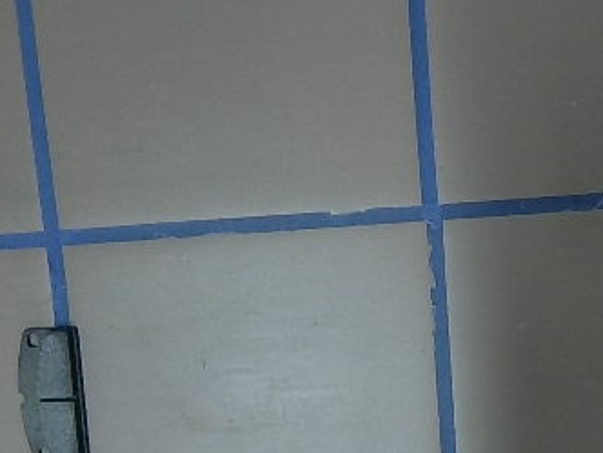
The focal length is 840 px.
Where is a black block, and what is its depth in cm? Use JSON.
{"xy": [55, 393], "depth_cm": 53.2}
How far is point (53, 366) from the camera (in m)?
0.530
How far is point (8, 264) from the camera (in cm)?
53.0
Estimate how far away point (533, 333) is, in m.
0.523
